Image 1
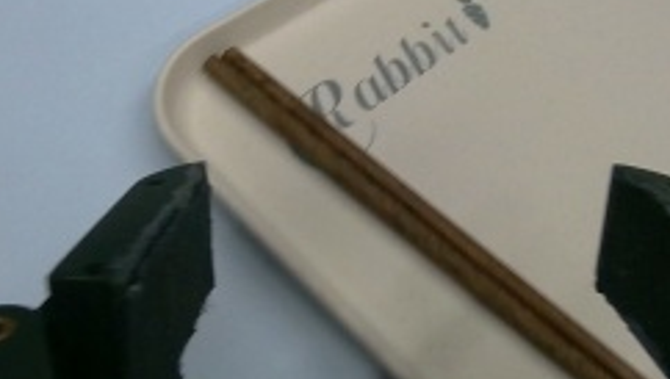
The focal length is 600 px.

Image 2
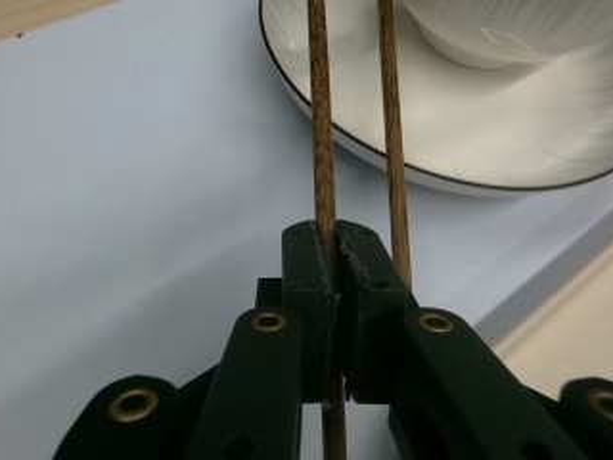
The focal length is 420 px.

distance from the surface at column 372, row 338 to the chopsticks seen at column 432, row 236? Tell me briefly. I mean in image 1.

I'd say 0.037 meters.

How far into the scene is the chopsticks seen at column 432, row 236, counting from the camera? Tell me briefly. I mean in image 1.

Looks like 0.172 meters.

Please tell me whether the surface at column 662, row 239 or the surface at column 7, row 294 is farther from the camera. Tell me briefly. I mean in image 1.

That's the surface at column 7, row 294.

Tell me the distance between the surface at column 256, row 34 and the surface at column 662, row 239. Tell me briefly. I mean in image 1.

I get 0.164 meters.

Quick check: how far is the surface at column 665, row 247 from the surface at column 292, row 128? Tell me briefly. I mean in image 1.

~0.128 meters

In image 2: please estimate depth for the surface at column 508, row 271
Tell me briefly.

0.167 meters or so.

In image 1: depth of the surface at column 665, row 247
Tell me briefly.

It's 0.083 meters away.

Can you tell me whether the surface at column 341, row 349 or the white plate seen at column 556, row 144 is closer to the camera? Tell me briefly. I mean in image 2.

The surface at column 341, row 349, I think.

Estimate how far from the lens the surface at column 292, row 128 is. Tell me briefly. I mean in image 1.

Close to 0.192 meters.

